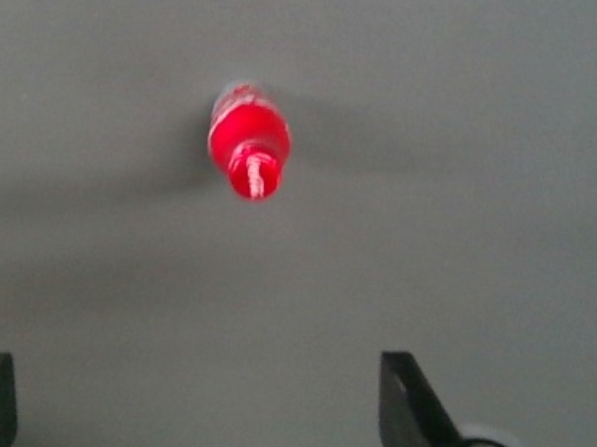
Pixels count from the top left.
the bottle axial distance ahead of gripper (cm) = 19.1
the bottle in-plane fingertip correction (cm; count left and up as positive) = [-1.9, 3.8]
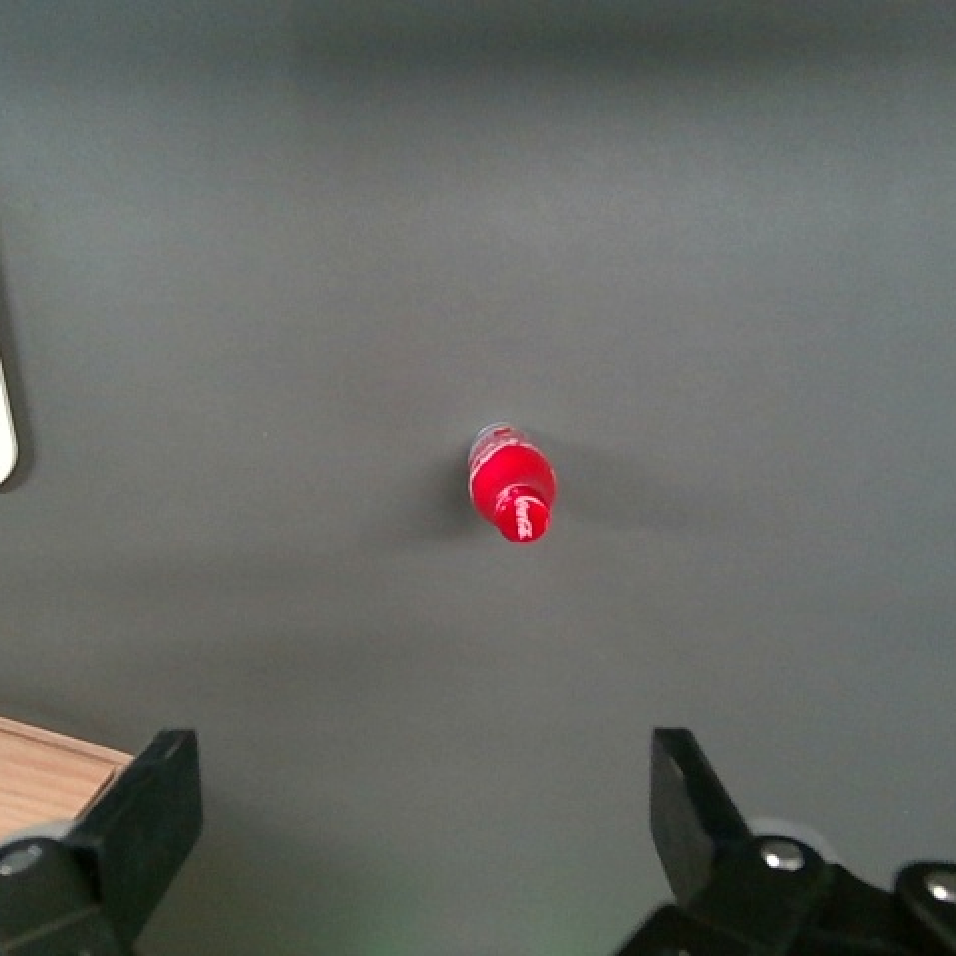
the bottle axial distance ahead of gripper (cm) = 26.5
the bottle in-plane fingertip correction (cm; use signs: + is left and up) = [-3.3, 2.1]
